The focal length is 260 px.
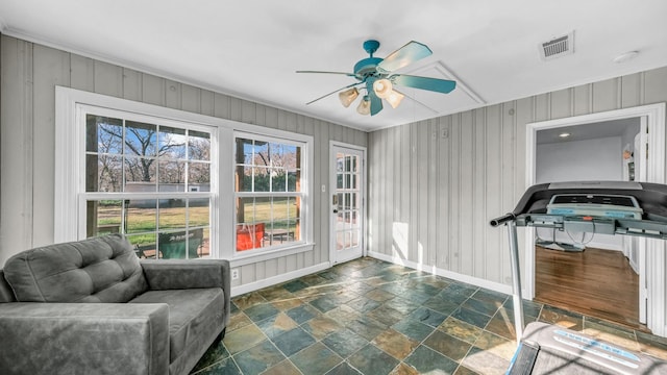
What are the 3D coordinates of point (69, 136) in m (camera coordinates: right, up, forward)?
(-2.14, 0.41, 2.10)

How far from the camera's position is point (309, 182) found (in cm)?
382

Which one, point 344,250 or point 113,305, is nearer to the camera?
point 113,305

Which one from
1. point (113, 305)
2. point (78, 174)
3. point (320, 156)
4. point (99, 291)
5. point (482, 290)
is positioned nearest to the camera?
point (113, 305)

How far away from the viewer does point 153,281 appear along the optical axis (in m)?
2.09

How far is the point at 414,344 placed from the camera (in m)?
2.15

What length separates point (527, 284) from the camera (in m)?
2.98

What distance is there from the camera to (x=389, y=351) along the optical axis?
6.75ft

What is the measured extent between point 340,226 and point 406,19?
327 cm

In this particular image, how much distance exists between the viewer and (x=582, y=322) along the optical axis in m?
2.46

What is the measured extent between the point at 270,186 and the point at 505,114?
10.3ft

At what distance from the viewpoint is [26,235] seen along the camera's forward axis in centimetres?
197

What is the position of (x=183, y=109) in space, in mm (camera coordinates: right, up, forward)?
(-1567, 813, 2709)

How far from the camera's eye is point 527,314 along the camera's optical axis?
263 cm

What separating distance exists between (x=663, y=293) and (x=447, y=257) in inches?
75.2

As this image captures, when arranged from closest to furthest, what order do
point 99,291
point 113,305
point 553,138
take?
point 113,305, point 99,291, point 553,138

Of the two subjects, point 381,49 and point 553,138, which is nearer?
point 381,49

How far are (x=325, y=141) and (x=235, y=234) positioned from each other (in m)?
1.93

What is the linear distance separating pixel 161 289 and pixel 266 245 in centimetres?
147

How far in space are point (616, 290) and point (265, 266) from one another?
442 cm

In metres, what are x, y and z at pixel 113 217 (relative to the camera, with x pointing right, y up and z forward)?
(-2.03, -0.27, 2.38)

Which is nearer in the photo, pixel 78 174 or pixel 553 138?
pixel 78 174

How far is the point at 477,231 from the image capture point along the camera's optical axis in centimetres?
343
